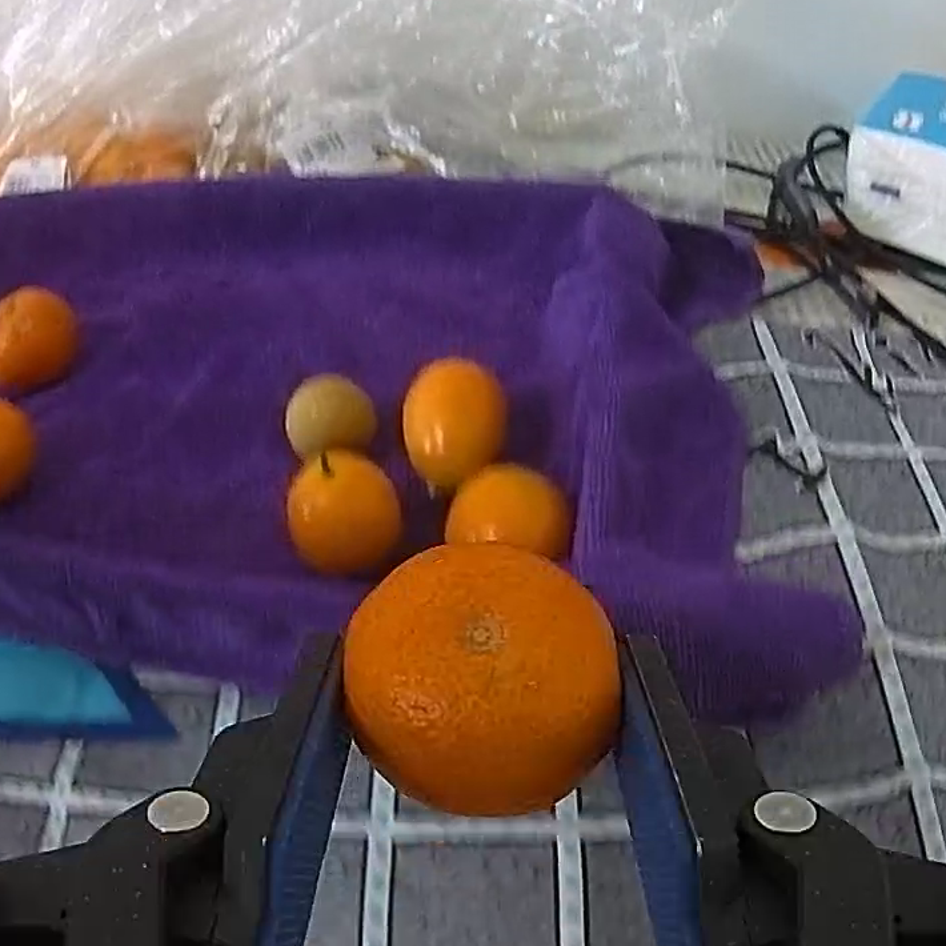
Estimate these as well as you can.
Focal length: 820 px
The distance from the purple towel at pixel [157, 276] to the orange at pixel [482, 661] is 29.7 cm.
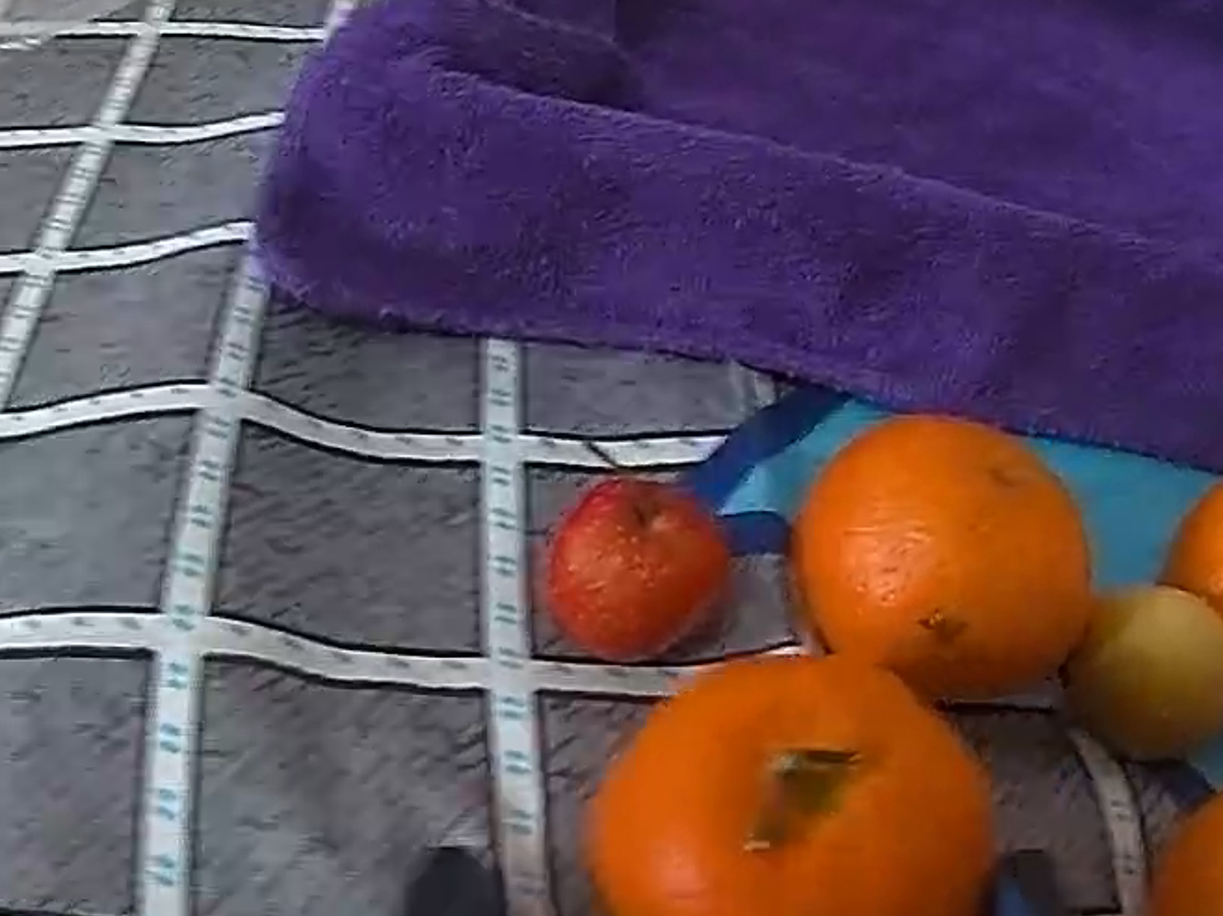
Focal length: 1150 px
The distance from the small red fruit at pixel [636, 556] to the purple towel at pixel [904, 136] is 15.0 cm.
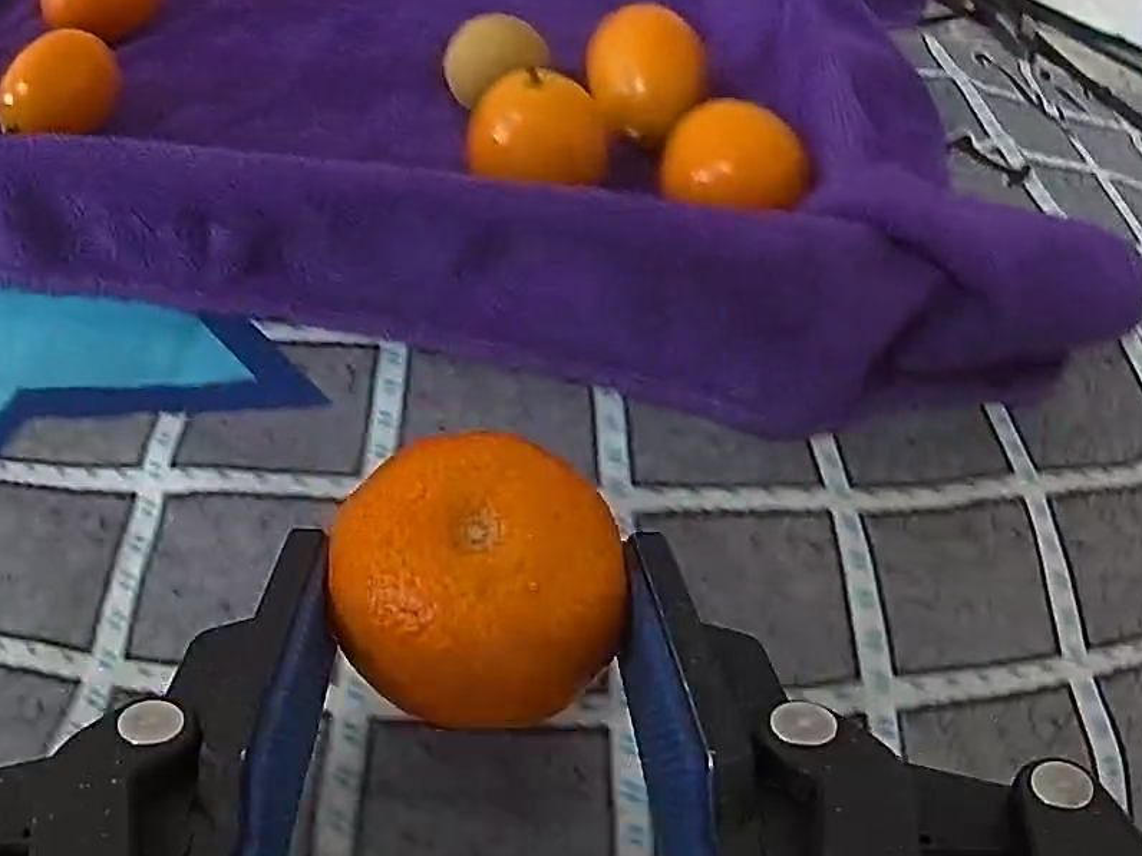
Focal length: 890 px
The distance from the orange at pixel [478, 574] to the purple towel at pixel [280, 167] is 9.3 cm.
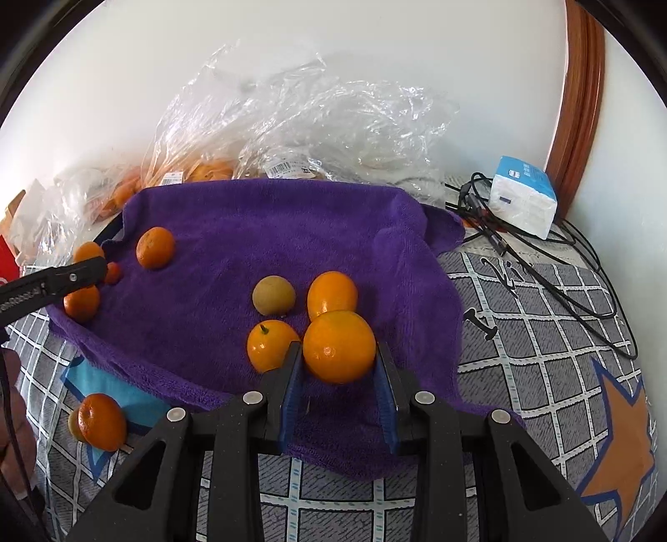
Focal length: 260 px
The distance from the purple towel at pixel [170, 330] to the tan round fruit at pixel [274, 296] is 8.7 cm.
